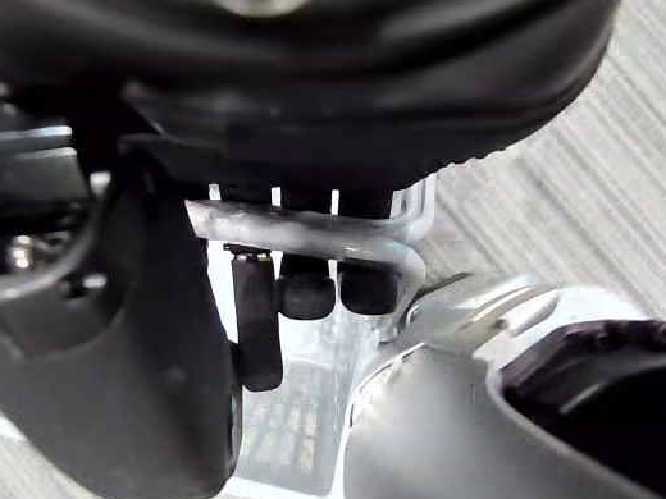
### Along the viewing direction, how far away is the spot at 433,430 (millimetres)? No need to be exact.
94 mm

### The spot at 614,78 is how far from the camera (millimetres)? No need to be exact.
666 mm

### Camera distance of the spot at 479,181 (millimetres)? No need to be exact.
671 mm

